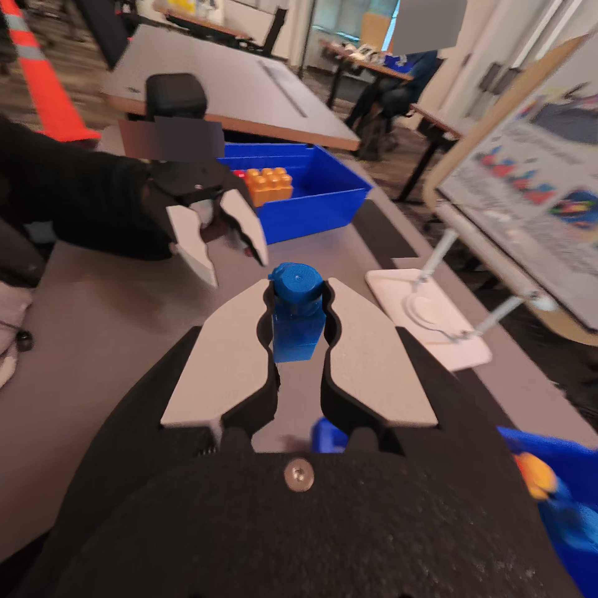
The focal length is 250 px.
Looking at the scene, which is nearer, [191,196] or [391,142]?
[191,196]

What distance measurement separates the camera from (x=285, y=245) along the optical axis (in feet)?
1.659

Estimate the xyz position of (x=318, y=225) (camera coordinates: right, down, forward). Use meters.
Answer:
(0.042, -0.158, 0.541)

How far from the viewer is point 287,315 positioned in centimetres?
14.2

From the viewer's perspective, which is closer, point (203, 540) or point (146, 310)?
point (203, 540)

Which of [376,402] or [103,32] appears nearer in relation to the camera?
[376,402]

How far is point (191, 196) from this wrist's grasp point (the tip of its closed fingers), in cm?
19.7

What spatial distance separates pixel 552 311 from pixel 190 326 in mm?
435

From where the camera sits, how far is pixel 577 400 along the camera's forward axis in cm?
129.9

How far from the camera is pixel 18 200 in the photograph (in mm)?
340

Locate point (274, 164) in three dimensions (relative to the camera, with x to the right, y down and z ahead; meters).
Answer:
(-0.058, -0.319, 0.596)

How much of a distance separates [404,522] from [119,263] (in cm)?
45.4

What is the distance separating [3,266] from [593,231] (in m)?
0.649

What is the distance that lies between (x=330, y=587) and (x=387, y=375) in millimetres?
48

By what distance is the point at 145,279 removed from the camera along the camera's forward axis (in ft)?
1.221

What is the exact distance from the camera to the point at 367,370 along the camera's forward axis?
7.6 centimetres

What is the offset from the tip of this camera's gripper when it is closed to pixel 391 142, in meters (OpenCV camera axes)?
(1.413, -2.378, 3.682)

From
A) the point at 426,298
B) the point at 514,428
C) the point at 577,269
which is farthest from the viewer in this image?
the point at 426,298

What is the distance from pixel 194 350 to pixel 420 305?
46.7cm

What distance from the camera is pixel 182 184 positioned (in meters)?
0.262

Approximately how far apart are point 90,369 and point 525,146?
59.8cm

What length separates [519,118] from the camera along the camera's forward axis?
1.104 ft

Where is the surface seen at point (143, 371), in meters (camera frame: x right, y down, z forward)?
(-0.180, 0.084, 0.291)

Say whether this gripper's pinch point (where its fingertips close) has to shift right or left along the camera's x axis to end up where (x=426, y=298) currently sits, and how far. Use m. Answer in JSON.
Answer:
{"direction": "right", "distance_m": 0.248}

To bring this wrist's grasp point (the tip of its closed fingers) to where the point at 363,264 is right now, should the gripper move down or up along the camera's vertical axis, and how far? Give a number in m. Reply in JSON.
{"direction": "up", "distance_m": 0.064}

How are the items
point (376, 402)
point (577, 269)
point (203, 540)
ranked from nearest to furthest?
point (203, 540)
point (376, 402)
point (577, 269)

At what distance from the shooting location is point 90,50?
3320 millimetres
